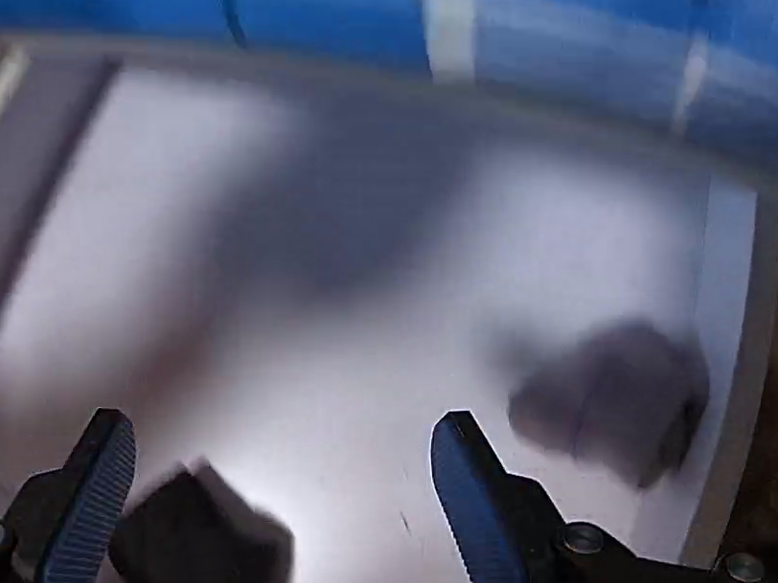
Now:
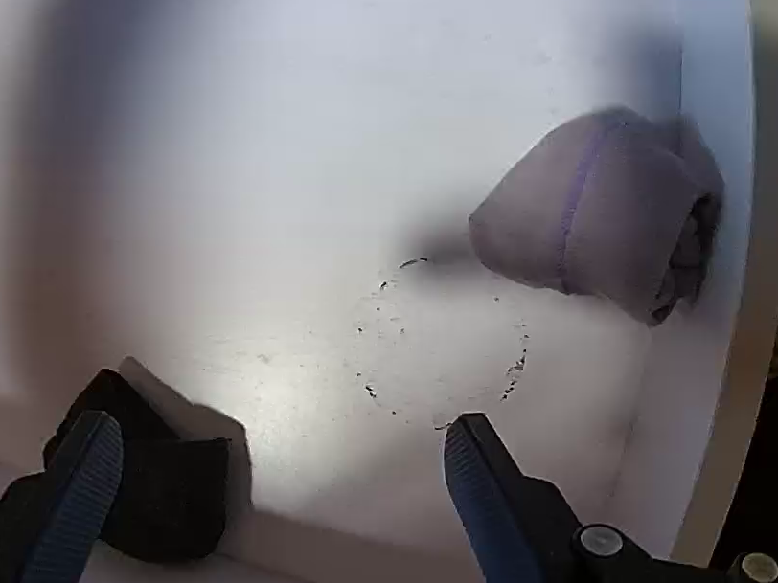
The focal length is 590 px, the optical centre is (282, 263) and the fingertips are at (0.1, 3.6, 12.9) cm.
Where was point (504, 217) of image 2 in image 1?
[537, 396]
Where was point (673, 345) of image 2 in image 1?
[654, 508]
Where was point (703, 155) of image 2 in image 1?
[700, 368]
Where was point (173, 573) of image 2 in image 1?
out of view
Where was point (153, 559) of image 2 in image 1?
out of view
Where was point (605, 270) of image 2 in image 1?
[608, 444]
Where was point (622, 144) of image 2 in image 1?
[638, 349]
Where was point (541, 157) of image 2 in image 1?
[574, 351]
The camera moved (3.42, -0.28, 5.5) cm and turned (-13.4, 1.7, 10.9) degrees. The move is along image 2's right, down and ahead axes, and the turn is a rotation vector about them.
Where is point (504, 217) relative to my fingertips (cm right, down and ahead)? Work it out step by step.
In image 1: (537, 396)
Lens distortion: too large to triangulate
Depth ≈ 21.4 cm
Right of the camera ≈ 8.5 cm
Down from the camera ≈ -1.7 cm
From the fingertips = (right, down, depth) - fingertips = (8.5, -1.7, 21.4) - (0.1, 3.6, 12.9) = (8.4, -5.3, 8.5) cm
Would the fingertips close on that exact spot? no
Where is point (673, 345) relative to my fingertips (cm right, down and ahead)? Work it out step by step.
In image 1: (654, 508)
Lens distortion: too large to triangulate
Depth ≈ 18.0 cm
Right of the camera ≈ 14.3 cm
Down from the camera ≈ 3.0 cm
From the fingertips = (right, down, depth) - fingertips = (14.3, 3.0, 18.0) - (0.1, 3.6, 12.9) = (14.2, -0.6, 5.1) cm
Would the fingertips close on that exact spot? no
